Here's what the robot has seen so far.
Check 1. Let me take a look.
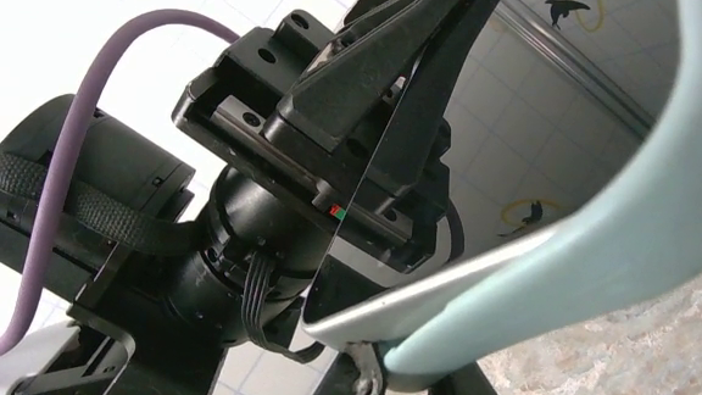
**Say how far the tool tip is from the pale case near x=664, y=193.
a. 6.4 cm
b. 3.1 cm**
a.

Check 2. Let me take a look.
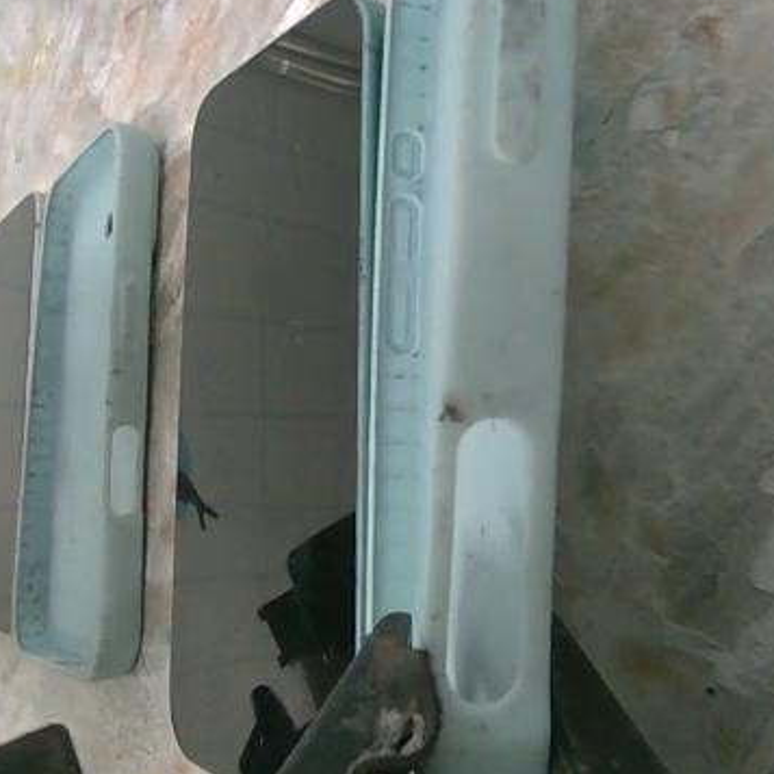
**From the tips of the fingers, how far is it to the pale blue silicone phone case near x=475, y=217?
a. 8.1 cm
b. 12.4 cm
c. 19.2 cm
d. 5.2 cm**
d.

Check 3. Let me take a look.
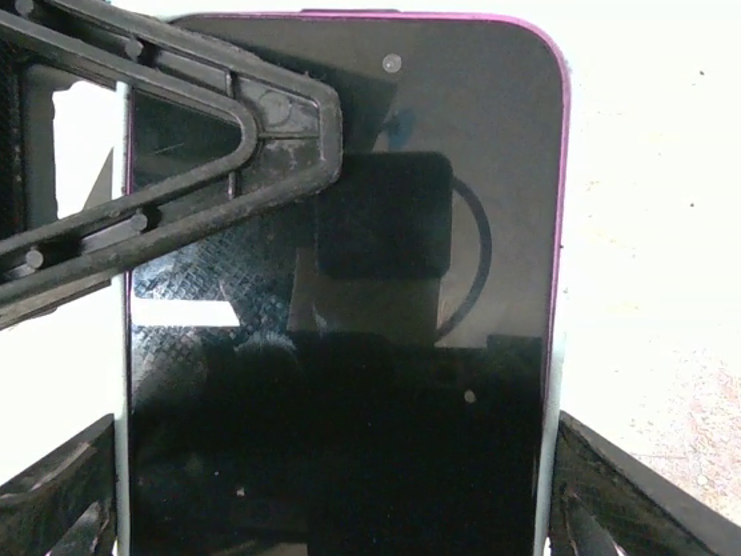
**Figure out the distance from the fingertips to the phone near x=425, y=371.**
2.2 cm

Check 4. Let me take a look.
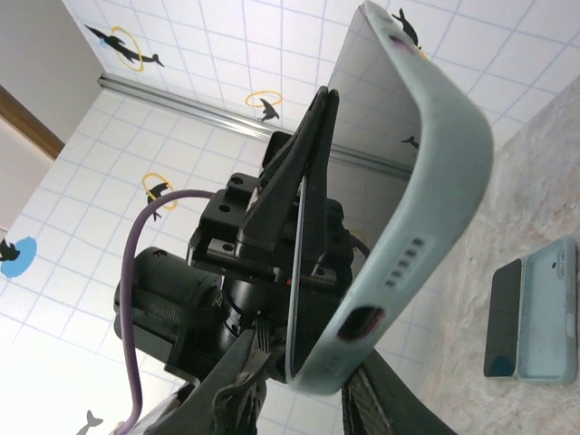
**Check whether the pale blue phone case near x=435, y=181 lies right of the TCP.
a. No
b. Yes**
b.

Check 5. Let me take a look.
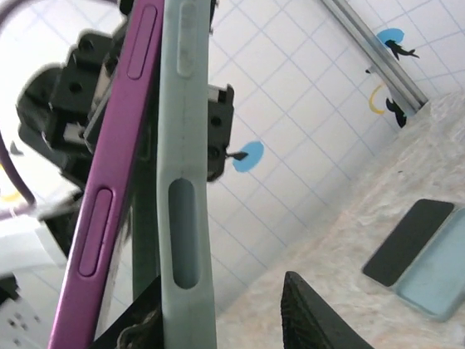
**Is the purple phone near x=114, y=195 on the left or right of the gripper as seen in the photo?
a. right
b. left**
b.

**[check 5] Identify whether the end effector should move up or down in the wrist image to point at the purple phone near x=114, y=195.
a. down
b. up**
b.

